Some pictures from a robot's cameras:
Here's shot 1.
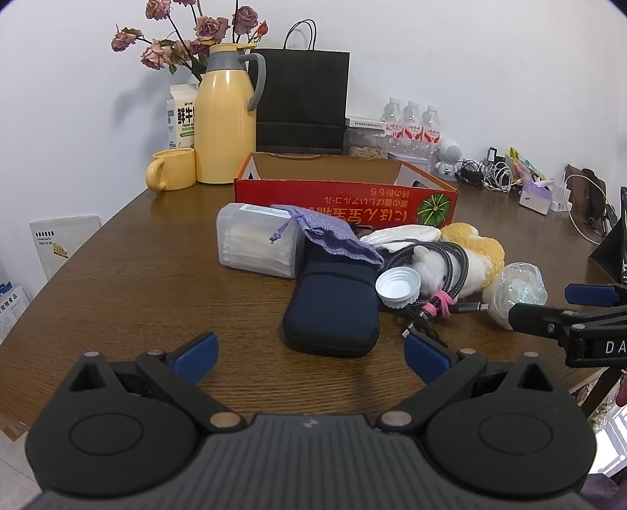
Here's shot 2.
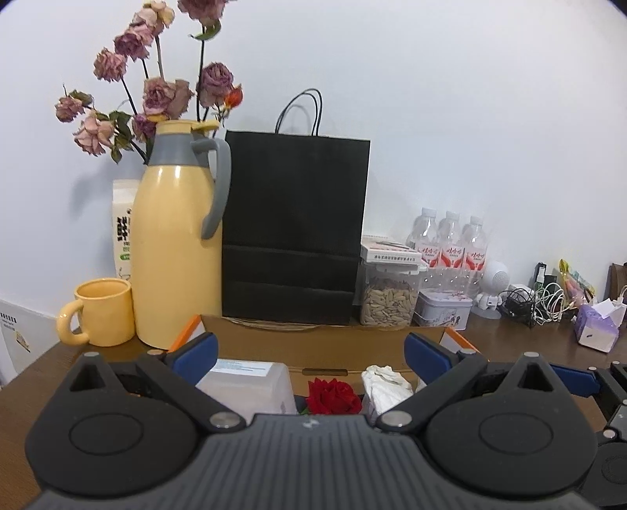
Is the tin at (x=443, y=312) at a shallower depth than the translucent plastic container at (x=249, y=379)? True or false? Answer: false
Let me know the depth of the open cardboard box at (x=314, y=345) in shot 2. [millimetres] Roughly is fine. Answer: 356
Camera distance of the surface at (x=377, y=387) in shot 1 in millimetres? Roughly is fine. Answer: 191
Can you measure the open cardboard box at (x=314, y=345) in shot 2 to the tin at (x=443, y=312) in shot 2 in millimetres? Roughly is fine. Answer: 293
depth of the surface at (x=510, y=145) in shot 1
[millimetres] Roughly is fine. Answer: 845
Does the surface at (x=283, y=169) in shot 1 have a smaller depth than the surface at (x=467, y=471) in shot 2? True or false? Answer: false
